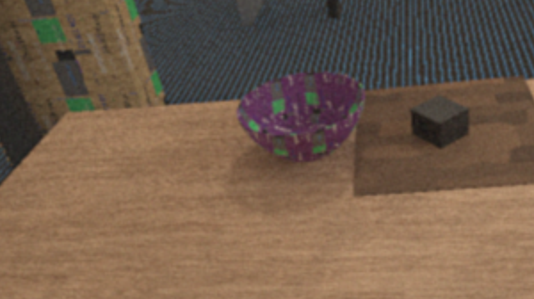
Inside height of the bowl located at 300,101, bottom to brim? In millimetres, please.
~74 mm

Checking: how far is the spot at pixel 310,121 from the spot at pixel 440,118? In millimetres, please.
~231 mm

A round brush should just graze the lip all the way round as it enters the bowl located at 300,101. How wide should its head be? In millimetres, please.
~197 mm

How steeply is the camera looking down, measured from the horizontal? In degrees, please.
~31 degrees

